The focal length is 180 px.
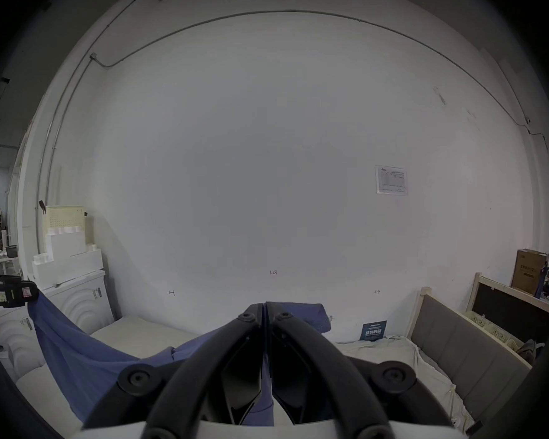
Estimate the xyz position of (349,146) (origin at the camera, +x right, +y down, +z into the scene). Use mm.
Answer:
(412, -405, 878)

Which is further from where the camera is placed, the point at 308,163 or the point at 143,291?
the point at 143,291

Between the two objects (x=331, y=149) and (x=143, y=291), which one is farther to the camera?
(x=143, y=291)

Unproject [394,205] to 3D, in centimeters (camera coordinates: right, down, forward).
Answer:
(68.2, -8.4, 86.9)

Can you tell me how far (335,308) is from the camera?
891mm

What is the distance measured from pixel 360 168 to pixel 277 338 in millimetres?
989

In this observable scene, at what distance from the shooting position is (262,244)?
2.984ft

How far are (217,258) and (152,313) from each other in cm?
72.4

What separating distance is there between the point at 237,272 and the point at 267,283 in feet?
0.573

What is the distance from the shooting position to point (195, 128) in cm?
92.2

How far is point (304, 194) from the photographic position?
896 millimetres

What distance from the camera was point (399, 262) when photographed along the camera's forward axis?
2.851ft

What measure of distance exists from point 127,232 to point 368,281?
1583 mm

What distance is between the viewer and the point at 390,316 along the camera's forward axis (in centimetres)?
86.9

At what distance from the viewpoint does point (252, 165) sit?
0.907m

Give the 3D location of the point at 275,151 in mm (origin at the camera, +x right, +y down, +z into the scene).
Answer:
(5, -358, 900)

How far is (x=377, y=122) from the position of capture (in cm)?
86.3

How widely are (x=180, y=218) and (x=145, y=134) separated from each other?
697mm

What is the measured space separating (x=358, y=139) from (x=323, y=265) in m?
0.724

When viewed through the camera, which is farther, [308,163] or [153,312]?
[153,312]

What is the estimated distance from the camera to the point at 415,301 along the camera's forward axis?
2.777 ft
